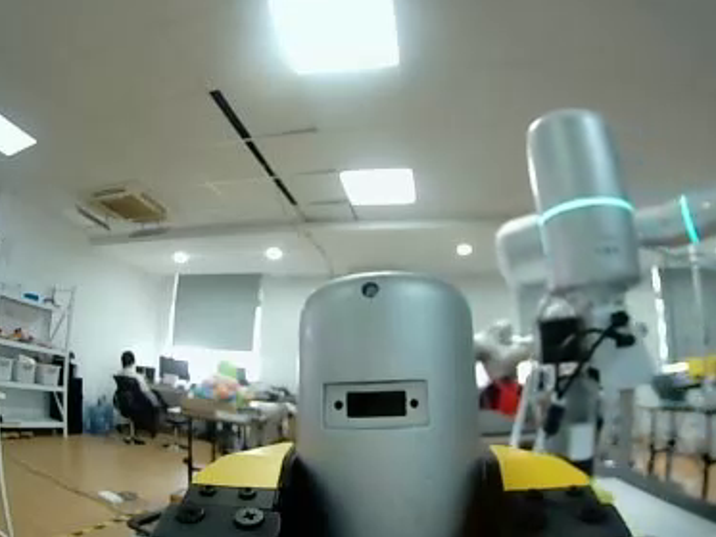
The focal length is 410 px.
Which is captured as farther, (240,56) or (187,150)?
(187,150)

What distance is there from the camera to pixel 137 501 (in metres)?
2.143

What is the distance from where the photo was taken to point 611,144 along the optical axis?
1.140ft

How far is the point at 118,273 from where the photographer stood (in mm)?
4948

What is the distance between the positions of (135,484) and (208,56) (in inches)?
120.64

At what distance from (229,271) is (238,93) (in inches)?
138.56

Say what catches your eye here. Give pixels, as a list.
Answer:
- probe (390,432)

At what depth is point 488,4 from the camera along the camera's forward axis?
1.644 meters

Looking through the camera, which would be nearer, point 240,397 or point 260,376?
point 240,397

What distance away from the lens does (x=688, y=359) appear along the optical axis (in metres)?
3.499

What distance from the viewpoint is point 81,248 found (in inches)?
172.85

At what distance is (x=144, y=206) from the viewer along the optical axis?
12.726 feet

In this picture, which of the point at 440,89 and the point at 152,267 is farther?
the point at 152,267

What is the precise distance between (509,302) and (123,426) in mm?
5315

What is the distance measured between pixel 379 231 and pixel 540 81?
2507 millimetres

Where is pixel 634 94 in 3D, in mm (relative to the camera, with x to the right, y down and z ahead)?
(1775, -1165, 2037)

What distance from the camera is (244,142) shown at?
9.597ft

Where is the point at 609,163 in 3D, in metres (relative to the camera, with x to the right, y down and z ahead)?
(0.244, -0.105, 0.335)
